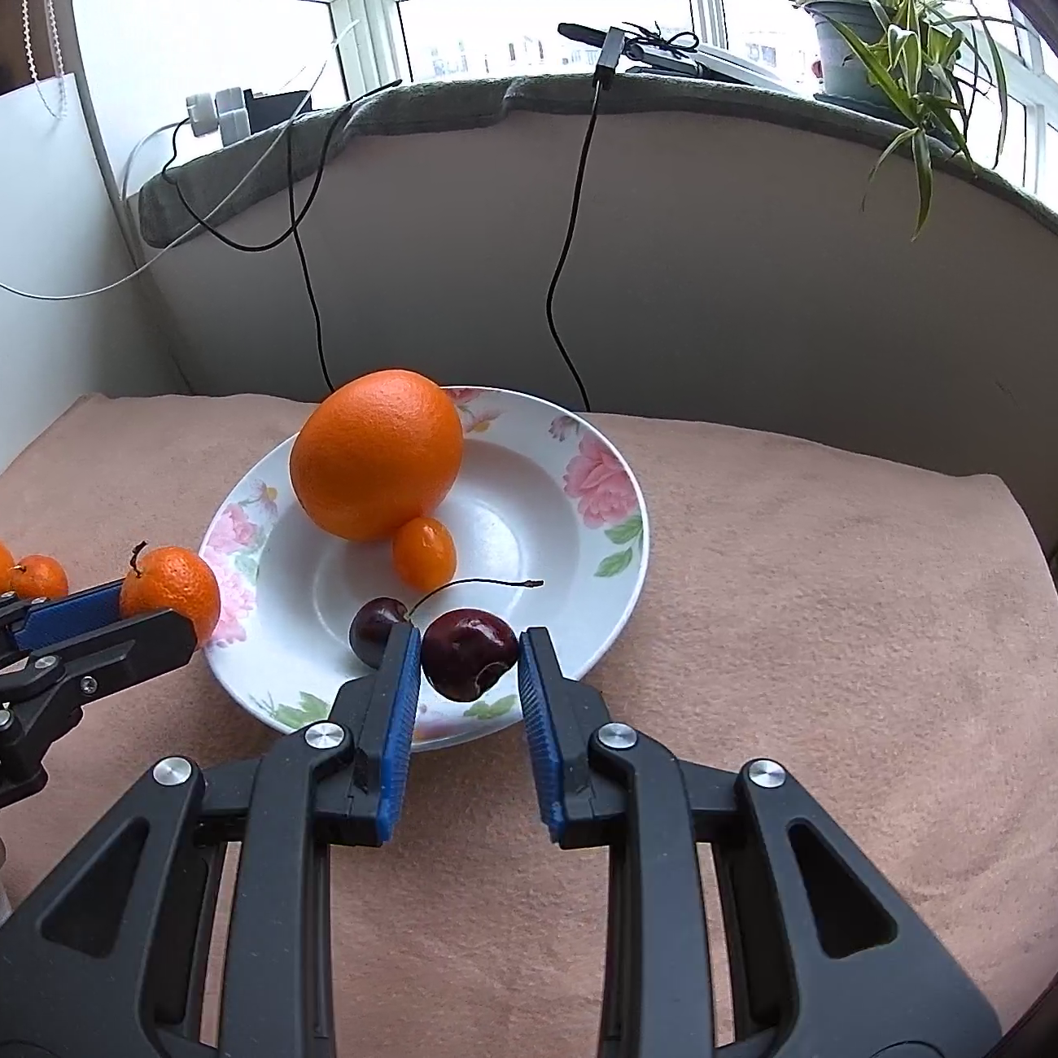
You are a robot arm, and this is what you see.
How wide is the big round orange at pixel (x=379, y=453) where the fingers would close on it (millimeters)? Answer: 73
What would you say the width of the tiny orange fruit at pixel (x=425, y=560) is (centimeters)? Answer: 2.5
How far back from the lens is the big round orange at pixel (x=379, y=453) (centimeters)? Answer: 18.1
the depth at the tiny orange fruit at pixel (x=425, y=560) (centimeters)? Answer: 18.6
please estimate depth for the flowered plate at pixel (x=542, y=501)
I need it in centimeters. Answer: 20.9
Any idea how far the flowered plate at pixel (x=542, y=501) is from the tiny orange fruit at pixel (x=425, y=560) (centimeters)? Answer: 5.7
